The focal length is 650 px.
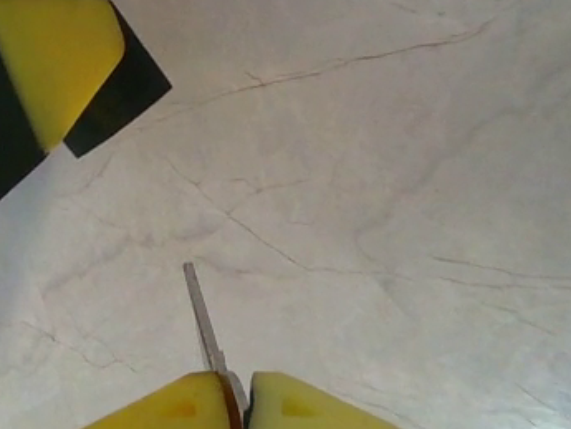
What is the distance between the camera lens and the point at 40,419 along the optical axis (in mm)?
276

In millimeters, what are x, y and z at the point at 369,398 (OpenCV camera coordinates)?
(21, 46, 171)

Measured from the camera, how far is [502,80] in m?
0.14

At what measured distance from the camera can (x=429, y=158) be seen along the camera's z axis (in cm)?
15.0

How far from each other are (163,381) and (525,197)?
0.14 metres

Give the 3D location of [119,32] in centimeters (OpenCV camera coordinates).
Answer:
(-4.0, -4.4, 15.1)

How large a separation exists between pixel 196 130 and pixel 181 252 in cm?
4.0

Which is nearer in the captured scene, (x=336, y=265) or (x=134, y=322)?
(x=336, y=265)

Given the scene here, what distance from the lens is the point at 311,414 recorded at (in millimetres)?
80

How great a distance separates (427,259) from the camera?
0.508ft

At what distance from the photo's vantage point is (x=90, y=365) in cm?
24.7

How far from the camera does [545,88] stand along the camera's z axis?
133 mm

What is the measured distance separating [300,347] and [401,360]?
0.100ft

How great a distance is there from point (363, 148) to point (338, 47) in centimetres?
2.6

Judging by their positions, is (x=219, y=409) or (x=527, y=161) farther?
(x=527, y=161)

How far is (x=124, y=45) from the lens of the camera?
155 millimetres

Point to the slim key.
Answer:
(204,338)

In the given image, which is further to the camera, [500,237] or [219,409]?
[500,237]
